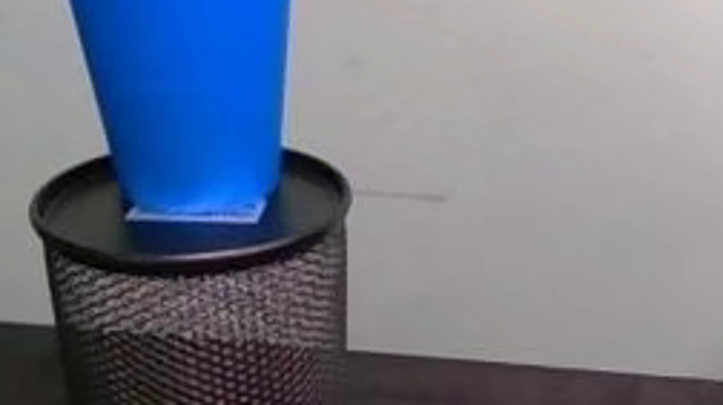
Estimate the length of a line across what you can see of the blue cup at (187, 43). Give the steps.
Actual span ≈ 5.0 cm
Edges: (81, 43), (285, 43)
Span in the image = 285 − 81 = 204 px
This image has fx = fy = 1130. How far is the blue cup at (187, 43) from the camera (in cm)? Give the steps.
Depth = focal length × actual span / span in the image = 1130 × 5.0 / 204 = 27.7 cm
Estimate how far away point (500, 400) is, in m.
0.399
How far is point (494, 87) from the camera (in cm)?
63.8
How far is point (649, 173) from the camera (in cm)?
65.4
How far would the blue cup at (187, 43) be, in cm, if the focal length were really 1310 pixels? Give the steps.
Depth = focal length × actual span / span in the image = 1310 × 5.0 / 204 = 32.1 cm
